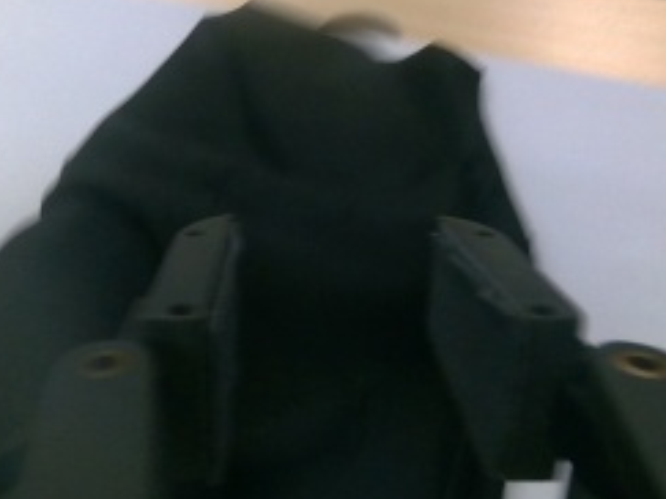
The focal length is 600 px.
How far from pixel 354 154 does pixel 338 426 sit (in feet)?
0.348

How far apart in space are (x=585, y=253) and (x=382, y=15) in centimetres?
18.9

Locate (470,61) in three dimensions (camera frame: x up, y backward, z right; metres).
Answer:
(0.086, -0.274, 0.062)

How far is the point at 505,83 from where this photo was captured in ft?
0.920

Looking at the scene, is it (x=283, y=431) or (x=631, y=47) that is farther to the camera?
(x=631, y=47)

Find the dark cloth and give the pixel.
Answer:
(319, 102)

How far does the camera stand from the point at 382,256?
218 mm

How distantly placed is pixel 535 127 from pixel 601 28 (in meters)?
0.107

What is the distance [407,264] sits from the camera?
0.218 m

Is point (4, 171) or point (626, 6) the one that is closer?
point (4, 171)

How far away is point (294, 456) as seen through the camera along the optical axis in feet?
0.620

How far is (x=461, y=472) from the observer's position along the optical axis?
7.33 inches

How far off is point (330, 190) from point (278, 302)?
5.0 cm

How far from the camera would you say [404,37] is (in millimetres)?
331

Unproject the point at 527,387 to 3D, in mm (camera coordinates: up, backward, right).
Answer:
(-17, -76, 24)

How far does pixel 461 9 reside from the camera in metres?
0.342

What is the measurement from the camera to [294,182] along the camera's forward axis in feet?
0.761

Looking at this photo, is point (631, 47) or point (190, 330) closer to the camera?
point (190, 330)
